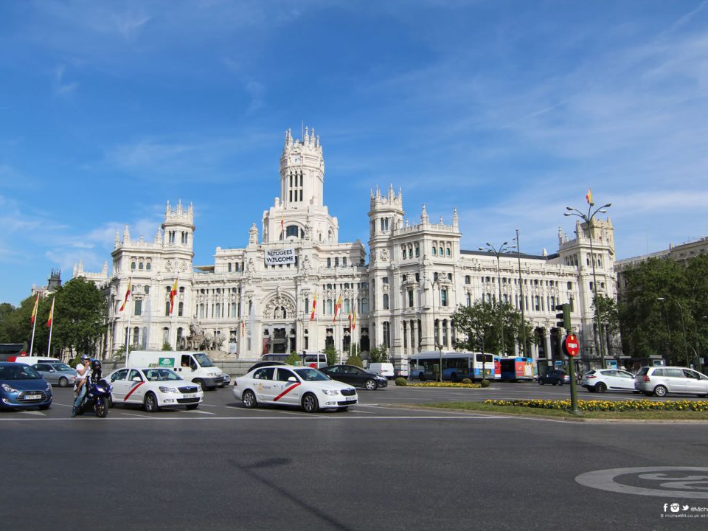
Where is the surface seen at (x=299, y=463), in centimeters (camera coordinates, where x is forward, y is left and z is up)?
(1076, 107, -386)

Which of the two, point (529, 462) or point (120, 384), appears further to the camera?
point (120, 384)

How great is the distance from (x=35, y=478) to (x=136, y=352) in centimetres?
3131

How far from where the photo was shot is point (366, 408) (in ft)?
77.8

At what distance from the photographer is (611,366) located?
6244 cm

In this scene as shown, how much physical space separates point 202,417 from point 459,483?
12490 mm

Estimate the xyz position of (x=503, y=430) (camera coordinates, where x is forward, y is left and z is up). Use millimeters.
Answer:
(16208, -4354, -4817)

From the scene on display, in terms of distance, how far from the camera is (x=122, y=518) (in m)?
7.00

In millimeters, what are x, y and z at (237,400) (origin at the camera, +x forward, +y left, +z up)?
(26820, 5680, -6585)

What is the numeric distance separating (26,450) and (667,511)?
39.9ft

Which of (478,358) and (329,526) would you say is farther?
(478,358)

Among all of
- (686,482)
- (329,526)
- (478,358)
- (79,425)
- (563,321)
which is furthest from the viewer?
(478,358)

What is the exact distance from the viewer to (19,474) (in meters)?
9.52

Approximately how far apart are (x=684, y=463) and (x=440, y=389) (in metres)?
30.4

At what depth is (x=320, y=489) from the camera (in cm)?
862

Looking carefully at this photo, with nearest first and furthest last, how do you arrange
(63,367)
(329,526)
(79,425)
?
1. (329,526)
2. (79,425)
3. (63,367)

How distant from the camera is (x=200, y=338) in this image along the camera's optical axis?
6783 centimetres

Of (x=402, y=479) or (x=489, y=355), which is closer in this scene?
(x=402, y=479)

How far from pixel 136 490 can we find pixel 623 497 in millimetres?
7307

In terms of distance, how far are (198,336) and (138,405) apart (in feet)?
149

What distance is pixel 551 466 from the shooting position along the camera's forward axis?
1065 centimetres

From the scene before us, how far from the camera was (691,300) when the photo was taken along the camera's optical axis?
66239mm

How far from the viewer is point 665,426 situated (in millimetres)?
17980
